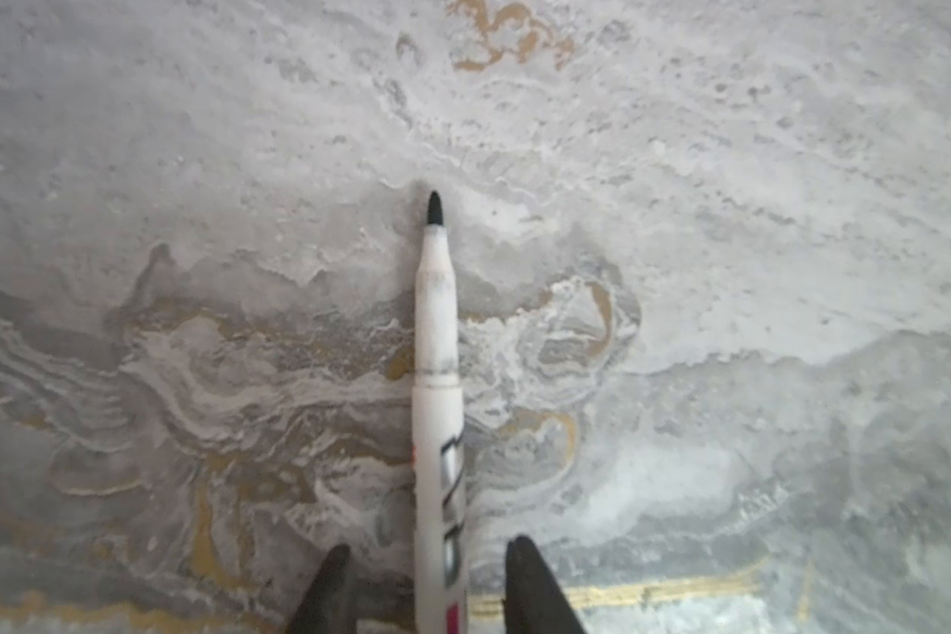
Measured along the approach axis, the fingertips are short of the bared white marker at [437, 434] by 0.4 inches.
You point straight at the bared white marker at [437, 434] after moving 0.0 inches right and 0.8 inches up.
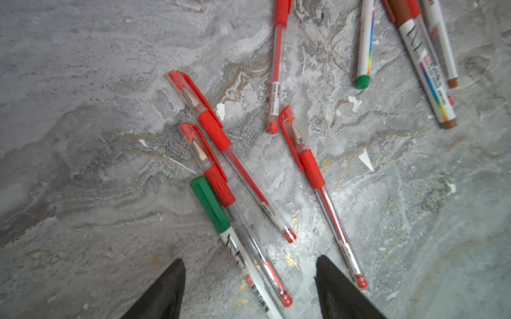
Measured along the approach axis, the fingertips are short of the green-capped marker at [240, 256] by 1.0 inches.
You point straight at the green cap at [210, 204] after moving 1.1 inches left and 0.3 inches up.
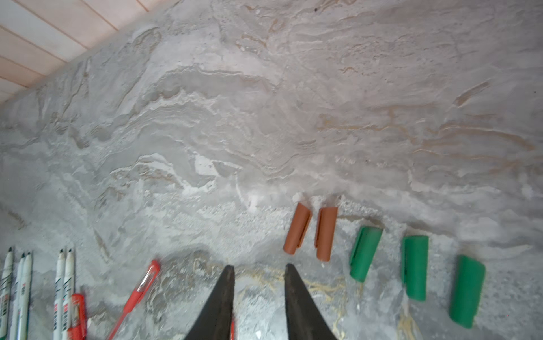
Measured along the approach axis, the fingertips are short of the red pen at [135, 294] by 2.8 inches.
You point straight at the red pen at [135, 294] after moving 5.8 inches left and 5.2 inches down.
